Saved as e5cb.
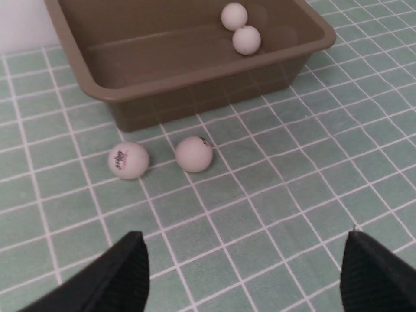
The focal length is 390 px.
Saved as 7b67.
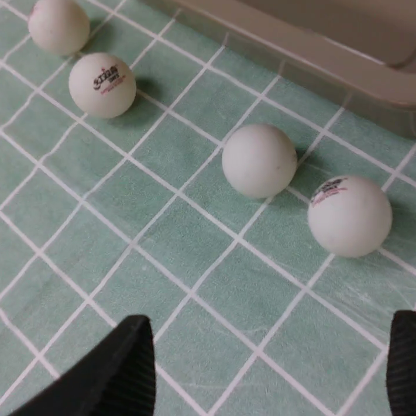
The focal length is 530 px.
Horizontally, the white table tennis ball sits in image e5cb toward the left.
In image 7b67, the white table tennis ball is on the right.
